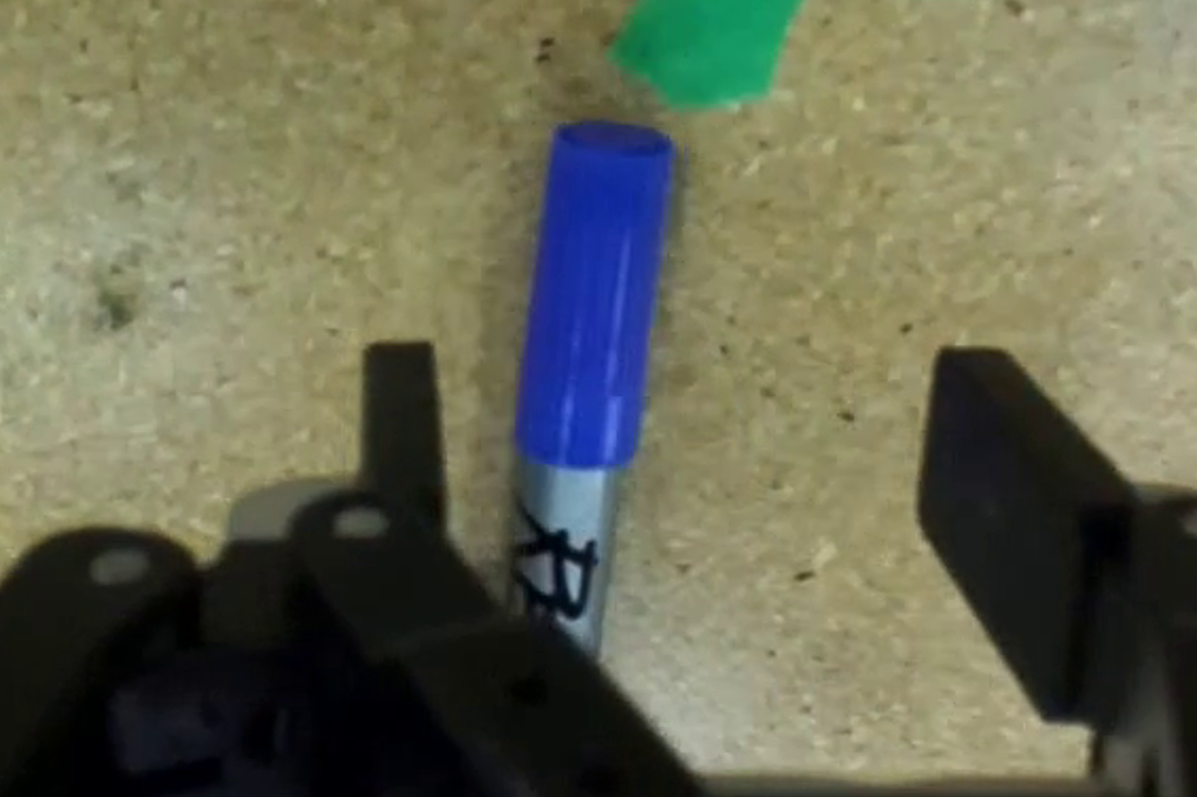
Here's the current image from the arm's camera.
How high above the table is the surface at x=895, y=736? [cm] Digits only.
0.0

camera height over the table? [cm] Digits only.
20.8

